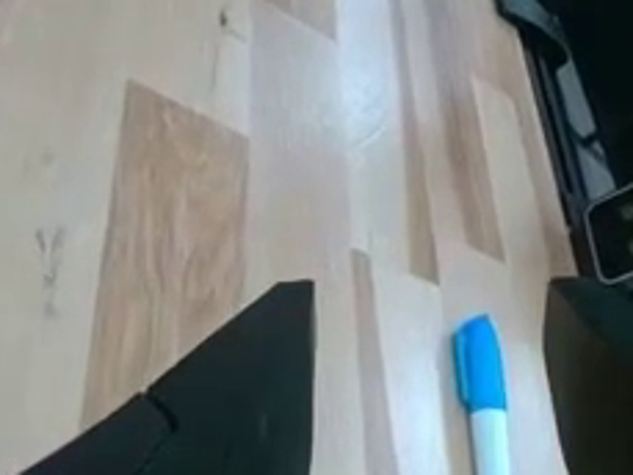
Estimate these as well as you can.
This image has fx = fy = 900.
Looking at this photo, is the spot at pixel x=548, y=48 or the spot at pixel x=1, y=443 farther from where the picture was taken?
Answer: the spot at pixel x=548, y=48
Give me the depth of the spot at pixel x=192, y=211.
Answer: 10.6 inches
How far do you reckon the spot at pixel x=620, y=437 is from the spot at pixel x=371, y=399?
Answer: 7.9 inches
